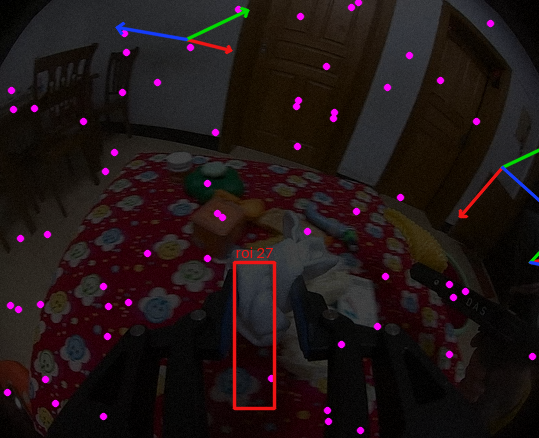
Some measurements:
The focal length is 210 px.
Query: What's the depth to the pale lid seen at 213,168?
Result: Approximately 11.9 inches.
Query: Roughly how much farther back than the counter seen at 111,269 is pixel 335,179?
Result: Approximately 10.6 inches.
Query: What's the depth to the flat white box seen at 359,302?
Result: Approximately 7.8 inches.
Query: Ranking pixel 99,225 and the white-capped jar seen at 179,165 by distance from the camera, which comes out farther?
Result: The white-capped jar seen at 179,165.
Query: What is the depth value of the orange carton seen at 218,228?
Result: Approximately 8.1 inches.
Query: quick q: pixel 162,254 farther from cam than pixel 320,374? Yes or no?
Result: Yes.
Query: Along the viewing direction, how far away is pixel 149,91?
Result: Approximately 52.3 inches.
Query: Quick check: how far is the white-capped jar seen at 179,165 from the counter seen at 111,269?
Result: Approximately 7.4 inches.
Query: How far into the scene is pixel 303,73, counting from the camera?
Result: Approximately 50.4 inches.
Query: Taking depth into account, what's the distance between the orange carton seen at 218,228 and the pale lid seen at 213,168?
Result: Approximately 5.2 inches.
